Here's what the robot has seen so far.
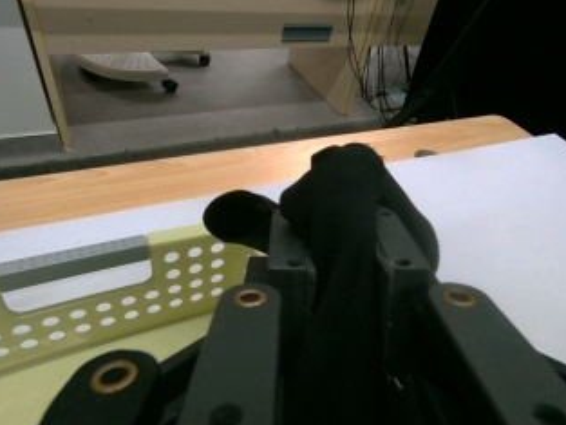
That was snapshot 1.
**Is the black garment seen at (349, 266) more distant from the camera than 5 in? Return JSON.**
{"result": false}

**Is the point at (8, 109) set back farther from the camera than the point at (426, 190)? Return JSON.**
{"result": true}

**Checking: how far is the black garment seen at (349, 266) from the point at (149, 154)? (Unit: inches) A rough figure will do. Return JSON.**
{"result_in": 56}

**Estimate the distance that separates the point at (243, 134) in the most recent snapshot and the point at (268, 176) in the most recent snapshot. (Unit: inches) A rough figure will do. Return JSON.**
{"result_in": 45}

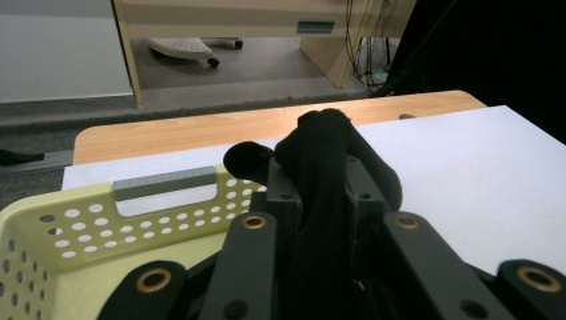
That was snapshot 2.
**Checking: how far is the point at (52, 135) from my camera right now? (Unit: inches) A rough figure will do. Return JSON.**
{"result_in": 45}

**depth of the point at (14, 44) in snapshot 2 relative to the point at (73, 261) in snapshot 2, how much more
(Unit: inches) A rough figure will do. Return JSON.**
{"result_in": 30}

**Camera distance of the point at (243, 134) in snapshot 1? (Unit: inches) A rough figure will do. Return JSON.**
{"result_in": 62}

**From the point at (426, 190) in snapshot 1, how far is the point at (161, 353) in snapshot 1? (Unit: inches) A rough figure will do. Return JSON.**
{"result_in": 13}

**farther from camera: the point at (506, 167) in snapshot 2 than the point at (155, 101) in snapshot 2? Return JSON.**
{"result": false}

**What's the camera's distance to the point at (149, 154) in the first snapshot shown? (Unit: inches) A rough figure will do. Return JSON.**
{"result_in": 55}

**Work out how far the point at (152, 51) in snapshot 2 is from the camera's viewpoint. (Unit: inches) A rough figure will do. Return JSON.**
{"result_in": 69}

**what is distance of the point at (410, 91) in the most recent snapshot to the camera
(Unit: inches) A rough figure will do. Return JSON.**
{"result_in": 62}

